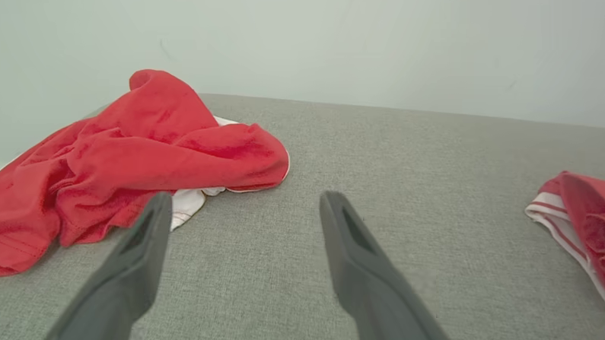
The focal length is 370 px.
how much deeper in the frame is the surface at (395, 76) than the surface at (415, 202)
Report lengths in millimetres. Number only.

342

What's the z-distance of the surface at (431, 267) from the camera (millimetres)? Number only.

246

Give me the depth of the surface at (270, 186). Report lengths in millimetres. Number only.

294

